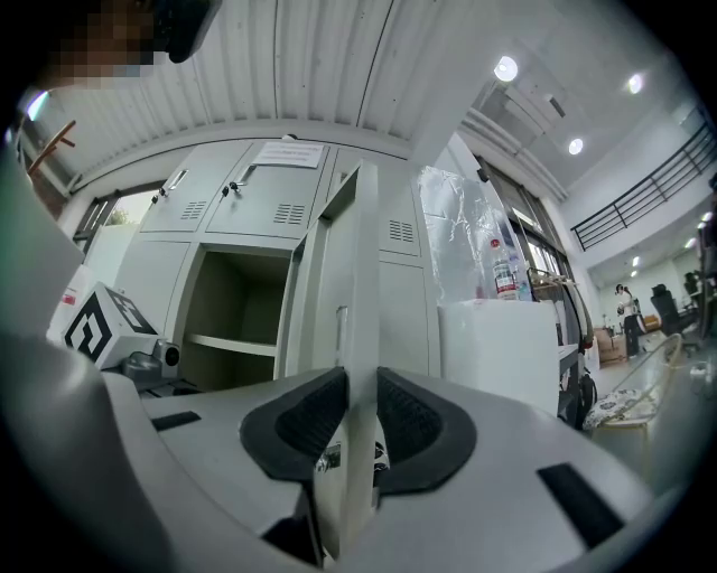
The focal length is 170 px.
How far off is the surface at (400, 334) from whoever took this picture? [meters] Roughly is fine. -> 0.34 meters, roughly.
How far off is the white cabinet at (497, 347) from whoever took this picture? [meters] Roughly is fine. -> 0.31 meters, roughly.
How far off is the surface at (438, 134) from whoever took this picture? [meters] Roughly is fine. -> 1.01 meters, roughly.
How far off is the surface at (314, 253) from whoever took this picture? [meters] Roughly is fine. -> 0.22 meters, roughly.
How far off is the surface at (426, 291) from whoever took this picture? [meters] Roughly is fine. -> 0.39 meters, roughly.
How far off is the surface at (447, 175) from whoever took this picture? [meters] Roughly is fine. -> 0.68 meters, roughly.
